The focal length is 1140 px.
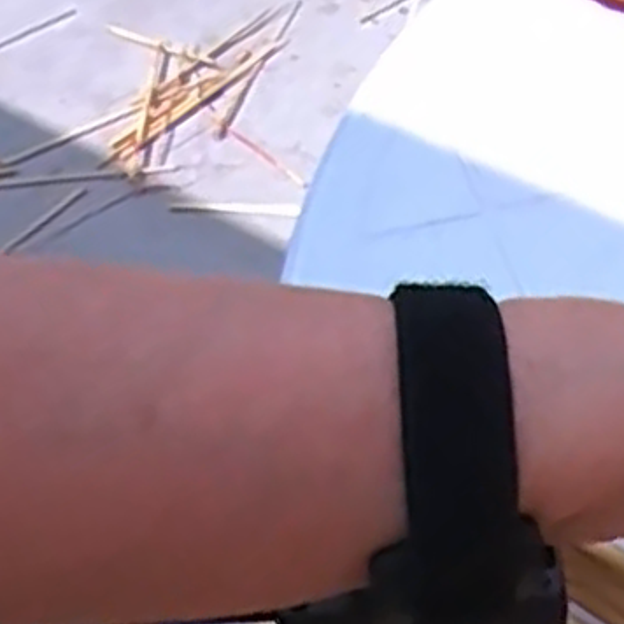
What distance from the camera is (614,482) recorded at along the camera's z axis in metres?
0.22

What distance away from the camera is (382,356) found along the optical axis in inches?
8.91

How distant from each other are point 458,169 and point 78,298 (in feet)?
0.83

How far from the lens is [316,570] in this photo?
9.29 inches

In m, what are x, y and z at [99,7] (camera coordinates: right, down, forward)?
(-0.330, -0.475, 1.796)

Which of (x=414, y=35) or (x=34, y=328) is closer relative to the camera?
(x=34, y=328)

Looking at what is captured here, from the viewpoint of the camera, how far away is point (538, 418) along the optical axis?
0.712 feet

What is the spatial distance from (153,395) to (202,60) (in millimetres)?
1511

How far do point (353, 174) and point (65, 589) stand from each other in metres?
0.28

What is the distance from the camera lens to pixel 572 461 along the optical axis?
0.22 m

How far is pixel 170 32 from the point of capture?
1.76 meters

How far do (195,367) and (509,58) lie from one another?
1.334 feet

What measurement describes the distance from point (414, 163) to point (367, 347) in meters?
0.25

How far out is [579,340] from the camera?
21.8 cm

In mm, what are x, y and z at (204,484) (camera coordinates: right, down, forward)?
(-19, 31, 213)

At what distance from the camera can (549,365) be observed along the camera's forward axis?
21.8cm

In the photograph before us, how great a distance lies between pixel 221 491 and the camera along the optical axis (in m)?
0.21

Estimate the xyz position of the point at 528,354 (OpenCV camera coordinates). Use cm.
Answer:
(4.2, 0.8, 22.0)

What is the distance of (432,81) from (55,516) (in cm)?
38.3
